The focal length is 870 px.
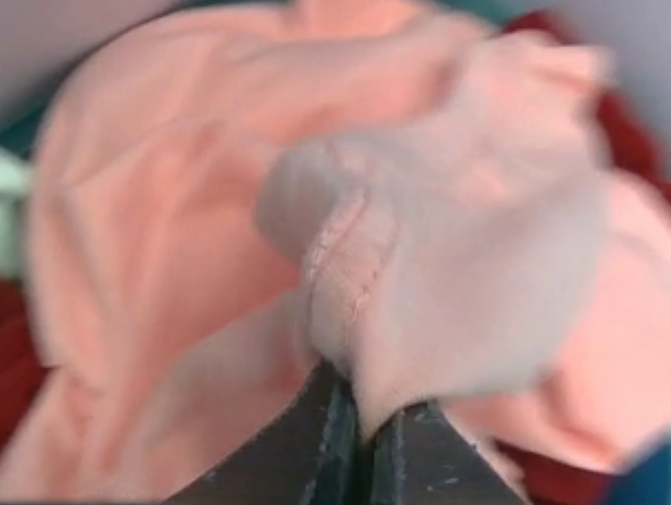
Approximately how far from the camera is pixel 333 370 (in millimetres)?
126

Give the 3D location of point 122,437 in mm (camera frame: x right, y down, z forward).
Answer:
(-58, 51, 244)

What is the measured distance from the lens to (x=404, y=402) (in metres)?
0.112

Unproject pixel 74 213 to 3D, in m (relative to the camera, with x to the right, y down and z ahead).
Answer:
(-0.075, -0.011, 0.260)

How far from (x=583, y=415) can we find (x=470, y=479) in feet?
0.701

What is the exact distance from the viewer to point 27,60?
27.6 centimetres

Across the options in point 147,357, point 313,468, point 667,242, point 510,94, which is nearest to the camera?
point 313,468

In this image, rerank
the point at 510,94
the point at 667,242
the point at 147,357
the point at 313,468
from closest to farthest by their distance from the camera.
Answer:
the point at 313,468 → the point at 147,357 → the point at 510,94 → the point at 667,242

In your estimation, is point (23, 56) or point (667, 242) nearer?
point (23, 56)

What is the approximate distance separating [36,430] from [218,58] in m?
0.134

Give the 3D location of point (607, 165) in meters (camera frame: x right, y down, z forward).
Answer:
(0.119, -0.038, 0.369)

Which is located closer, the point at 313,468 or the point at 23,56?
the point at 313,468

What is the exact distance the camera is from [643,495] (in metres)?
0.340

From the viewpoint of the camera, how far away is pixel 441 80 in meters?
0.308

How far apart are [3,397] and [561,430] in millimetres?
175

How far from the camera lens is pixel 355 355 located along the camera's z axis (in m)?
0.124

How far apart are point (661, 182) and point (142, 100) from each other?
0.217 metres

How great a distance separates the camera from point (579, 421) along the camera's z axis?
0.286 metres

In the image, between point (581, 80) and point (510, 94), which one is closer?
point (510, 94)

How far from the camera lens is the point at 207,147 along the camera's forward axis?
278mm

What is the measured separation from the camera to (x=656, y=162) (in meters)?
0.361

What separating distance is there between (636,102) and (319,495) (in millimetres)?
342

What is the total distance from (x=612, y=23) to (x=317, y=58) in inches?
5.69
